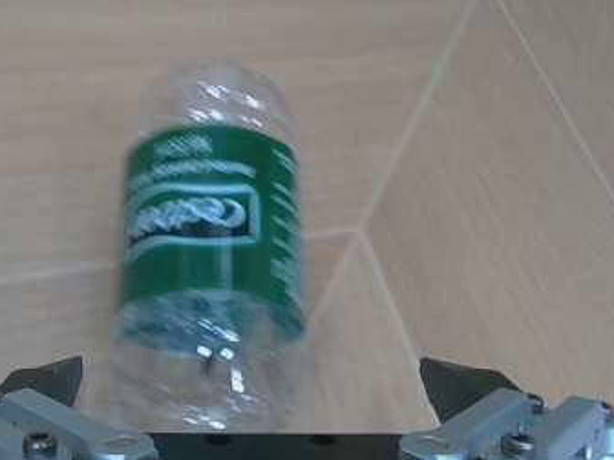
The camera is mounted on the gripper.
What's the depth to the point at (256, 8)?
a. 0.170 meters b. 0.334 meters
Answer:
b. 0.334 meters
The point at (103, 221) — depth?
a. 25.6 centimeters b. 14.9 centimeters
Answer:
a. 25.6 centimeters
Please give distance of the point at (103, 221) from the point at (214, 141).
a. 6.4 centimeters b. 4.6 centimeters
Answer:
a. 6.4 centimeters
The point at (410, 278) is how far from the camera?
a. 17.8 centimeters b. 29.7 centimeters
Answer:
b. 29.7 centimeters
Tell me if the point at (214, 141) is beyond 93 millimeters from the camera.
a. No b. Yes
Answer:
b. Yes
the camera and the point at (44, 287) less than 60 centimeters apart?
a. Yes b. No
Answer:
a. Yes
